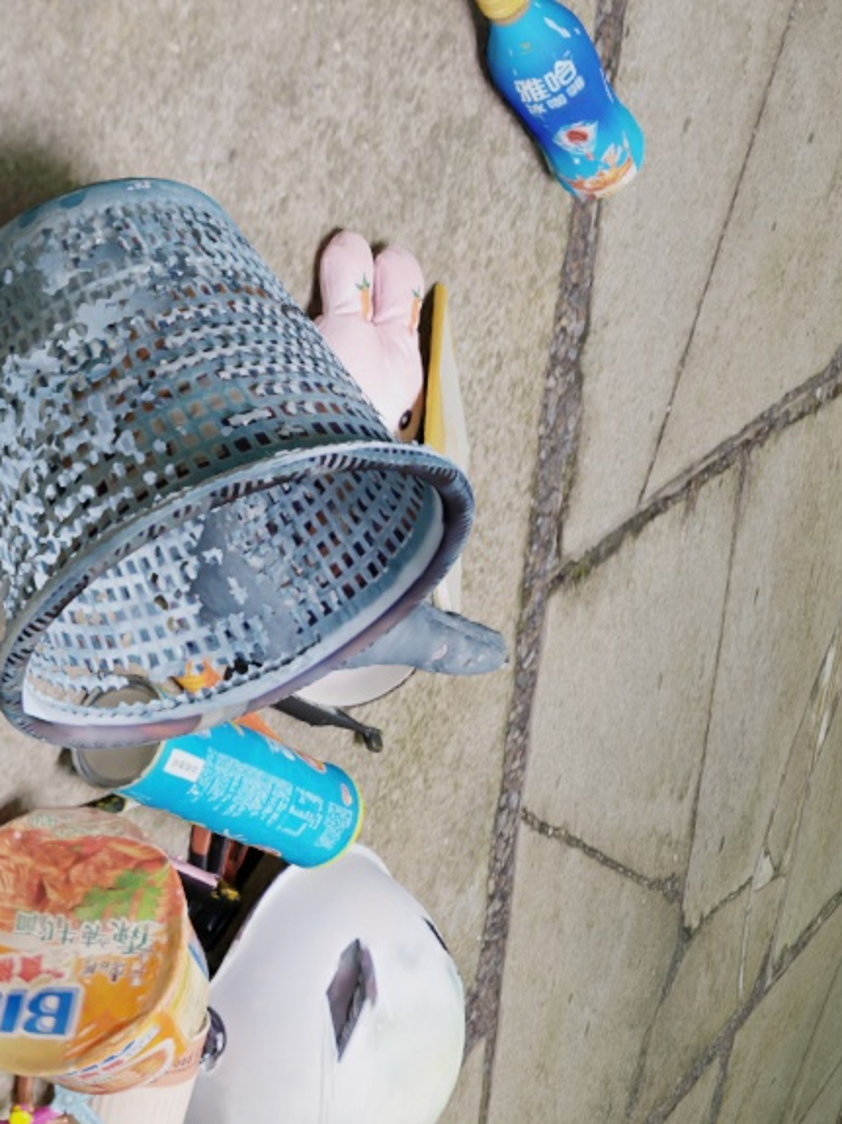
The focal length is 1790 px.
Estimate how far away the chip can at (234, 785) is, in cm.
109.0
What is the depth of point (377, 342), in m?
1.072
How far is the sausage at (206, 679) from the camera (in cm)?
113.7
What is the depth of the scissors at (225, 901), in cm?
122.5
